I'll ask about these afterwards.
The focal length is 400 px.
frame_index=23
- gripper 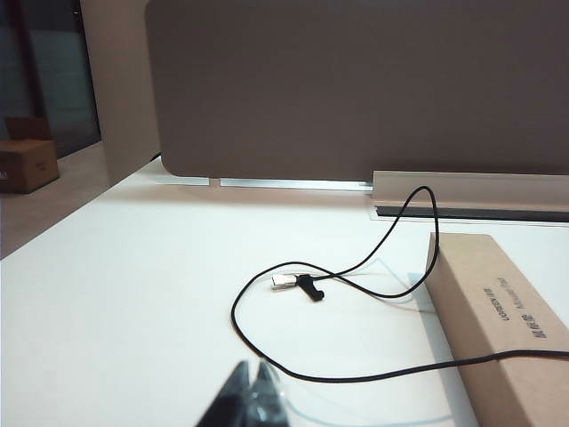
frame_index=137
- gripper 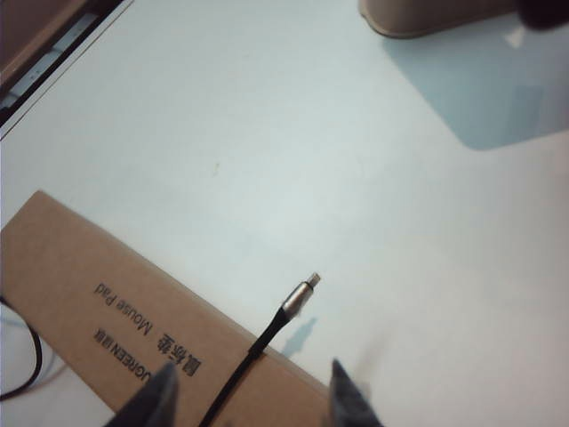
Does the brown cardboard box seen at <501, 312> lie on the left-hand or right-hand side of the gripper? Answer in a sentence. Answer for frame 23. The brown cardboard box seen at <501, 312> lies to the gripper's right.
